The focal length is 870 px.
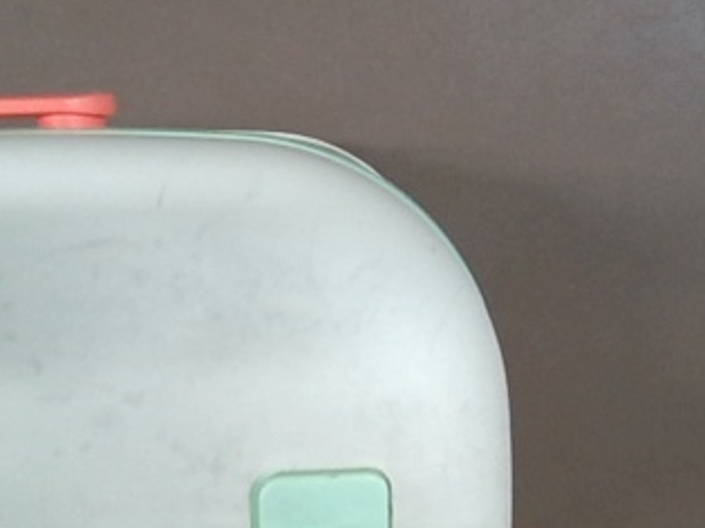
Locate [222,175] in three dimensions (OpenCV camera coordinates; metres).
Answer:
(-0.023, -0.016, 0.155)

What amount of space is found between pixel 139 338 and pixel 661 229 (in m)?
0.239

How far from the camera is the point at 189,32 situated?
319 millimetres

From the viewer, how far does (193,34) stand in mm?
319

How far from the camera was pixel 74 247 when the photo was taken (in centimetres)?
15.1

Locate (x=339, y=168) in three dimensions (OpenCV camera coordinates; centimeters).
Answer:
(-0.2, -1.8, 16.5)

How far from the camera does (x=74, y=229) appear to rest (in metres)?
0.151

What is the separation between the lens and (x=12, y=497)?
0.518 feet

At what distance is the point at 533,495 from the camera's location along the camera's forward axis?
13.71 inches

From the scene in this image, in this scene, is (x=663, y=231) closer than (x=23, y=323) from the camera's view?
No

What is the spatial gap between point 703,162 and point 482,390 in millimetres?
205

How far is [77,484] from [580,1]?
0.250 metres

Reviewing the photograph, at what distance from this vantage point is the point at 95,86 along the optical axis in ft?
1.057

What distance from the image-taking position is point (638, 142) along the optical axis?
0.326m

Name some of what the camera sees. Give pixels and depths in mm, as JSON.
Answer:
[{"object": "pale green button", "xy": [325, 513], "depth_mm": 158}]

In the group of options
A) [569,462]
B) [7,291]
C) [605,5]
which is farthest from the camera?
[569,462]

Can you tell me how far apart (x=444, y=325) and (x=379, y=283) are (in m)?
0.015

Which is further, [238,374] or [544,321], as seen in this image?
[544,321]
